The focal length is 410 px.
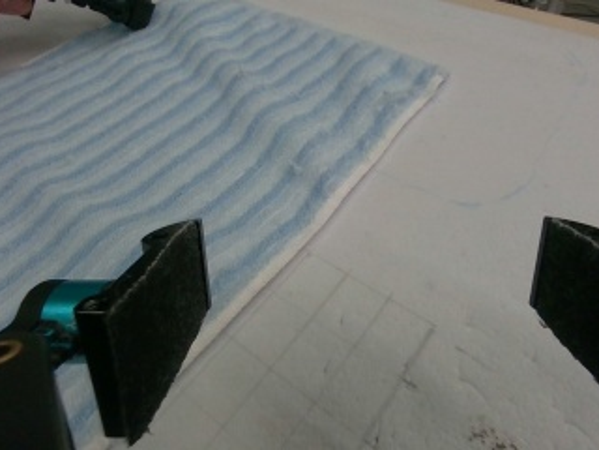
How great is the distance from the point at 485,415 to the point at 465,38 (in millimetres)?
256

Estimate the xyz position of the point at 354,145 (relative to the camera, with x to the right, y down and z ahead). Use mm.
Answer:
(30, -43, 216)

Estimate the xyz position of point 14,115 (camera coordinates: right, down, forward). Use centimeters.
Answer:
(-17.3, -6.7, 25.8)

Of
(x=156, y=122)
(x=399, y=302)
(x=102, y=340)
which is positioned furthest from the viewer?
(x=156, y=122)

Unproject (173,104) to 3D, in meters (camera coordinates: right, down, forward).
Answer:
(-0.076, -0.074, 0.253)

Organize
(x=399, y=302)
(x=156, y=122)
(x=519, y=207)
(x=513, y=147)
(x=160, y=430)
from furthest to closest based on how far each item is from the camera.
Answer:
(x=156, y=122)
(x=513, y=147)
(x=519, y=207)
(x=399, y=302)
(x=160, y=430)

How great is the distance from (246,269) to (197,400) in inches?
2.08

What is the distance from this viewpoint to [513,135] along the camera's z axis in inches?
8.34

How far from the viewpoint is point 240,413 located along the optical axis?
13.5 cm

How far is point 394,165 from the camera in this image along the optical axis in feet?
0.668

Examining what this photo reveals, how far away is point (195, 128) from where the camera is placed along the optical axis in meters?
0.236

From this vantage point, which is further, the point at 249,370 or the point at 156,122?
the point at 156,122

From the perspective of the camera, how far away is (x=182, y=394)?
0.141 meters

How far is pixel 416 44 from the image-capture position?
11.03 inches

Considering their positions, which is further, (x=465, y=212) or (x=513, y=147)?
(x=513, y=147)

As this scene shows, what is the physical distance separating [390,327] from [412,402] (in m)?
0.027

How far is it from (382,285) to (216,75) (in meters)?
0.186

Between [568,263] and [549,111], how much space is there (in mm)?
179

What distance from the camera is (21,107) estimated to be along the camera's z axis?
0.262 m

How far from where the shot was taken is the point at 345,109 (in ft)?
0.778

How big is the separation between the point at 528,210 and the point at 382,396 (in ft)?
0.358

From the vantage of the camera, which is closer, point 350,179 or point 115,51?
point 350,179

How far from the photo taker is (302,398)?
0.136m
